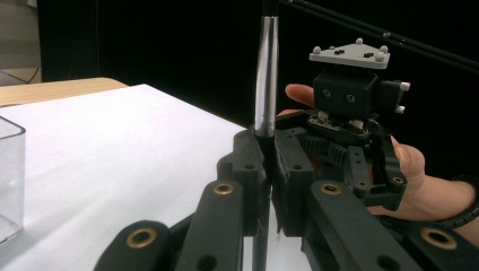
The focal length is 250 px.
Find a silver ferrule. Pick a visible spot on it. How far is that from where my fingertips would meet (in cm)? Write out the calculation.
Where the fingertips would meet: pixel (260, 151), depth ≈ 11.4 cm
Silver ferrule: pixel (267, 76), depth ≈ 9.1 cm
Ahead = object depth - fingertip depth = 9.1 - 11.4 = -2.3 cm
Right of the fingertips ≈ 0.1 cm
Down from the fingertips ≈ -3.0 cm
Distance = √(ahead² + right² + down²) = √((-2.3)² + 0.1² + (-3.0)²) = 3.8 cm
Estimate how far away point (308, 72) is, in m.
0.983
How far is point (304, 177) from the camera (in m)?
0.076
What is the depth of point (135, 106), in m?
0.437
